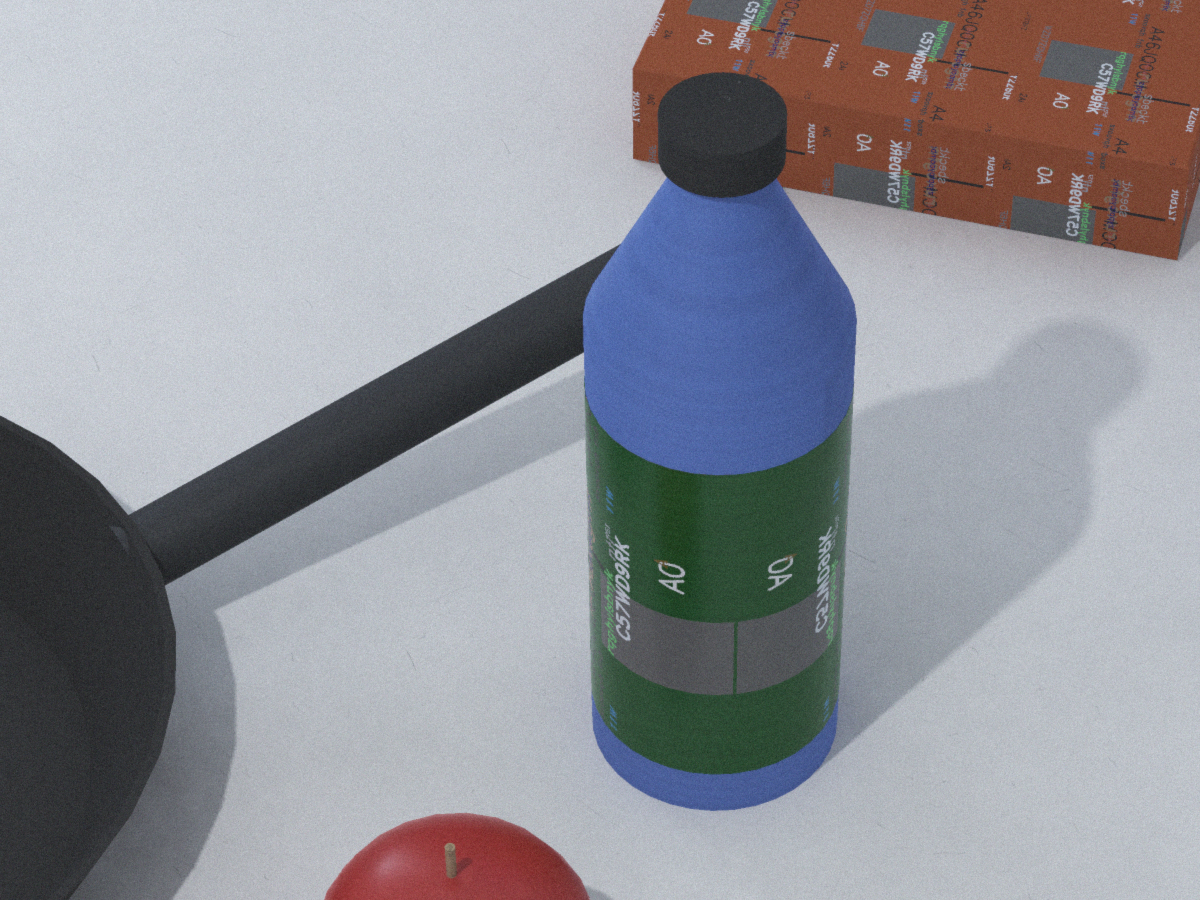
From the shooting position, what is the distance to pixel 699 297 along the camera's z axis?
85.6 cm

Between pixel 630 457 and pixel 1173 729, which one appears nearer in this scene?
pixel 630 457

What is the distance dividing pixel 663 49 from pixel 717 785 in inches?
10.94

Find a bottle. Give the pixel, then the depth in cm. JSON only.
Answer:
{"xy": [718, 467], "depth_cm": 87.7}

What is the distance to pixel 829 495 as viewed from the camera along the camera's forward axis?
0.90 m

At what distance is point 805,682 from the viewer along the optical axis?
945 mm

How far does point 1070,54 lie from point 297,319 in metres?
0.25

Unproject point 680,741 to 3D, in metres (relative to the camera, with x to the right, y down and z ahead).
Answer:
(0.021, 0.076, 0.950)

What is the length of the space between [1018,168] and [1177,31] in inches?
2.94

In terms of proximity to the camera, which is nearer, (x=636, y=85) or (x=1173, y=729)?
(x=1173, y=729)

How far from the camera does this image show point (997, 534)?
103.9 centimetres

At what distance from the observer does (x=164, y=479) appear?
1059 millimetres

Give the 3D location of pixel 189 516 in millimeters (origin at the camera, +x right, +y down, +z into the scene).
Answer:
(-111, 18, 984)

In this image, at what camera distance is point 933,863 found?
37.56 inches

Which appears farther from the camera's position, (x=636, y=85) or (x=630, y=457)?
(x=636, y=85)

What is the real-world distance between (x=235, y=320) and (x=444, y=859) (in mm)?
282

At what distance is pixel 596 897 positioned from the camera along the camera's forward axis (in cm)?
94.7

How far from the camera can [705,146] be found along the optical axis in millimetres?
834
